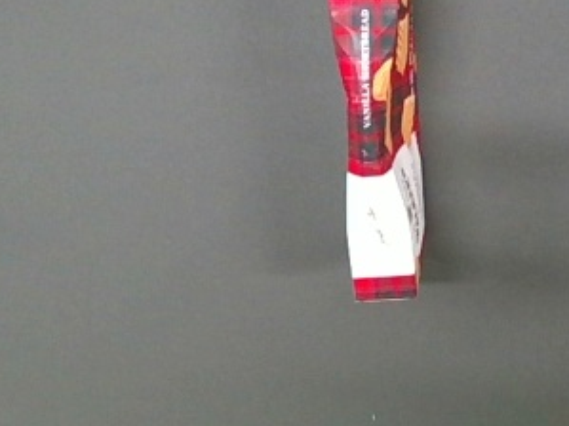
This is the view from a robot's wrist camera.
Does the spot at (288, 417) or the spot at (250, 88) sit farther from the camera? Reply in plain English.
The spot at (288, 417) is further.

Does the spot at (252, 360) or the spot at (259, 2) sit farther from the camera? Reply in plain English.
The spot at (252, 360) is further.

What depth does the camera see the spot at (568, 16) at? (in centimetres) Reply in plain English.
48.7 centimetres, roughly.

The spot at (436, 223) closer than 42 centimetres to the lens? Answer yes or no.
no

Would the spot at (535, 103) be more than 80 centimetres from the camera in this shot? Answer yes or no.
no

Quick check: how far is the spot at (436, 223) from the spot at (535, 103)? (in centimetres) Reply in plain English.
I'd say 11.8 centimetres.

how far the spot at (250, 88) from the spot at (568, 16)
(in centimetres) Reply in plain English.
Around 23.3 centimetres.

